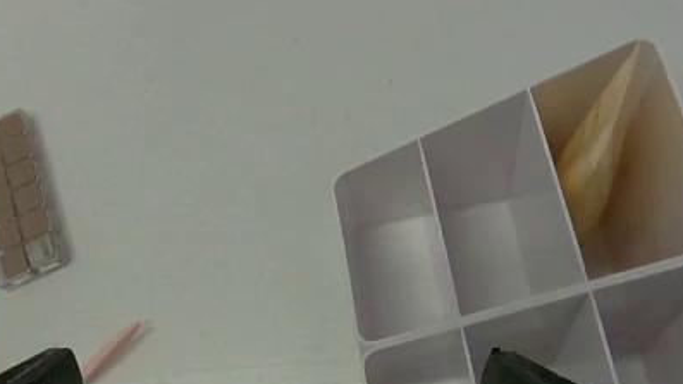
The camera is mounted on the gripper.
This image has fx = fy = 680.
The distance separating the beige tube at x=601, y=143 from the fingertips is 19.9 centimeters.
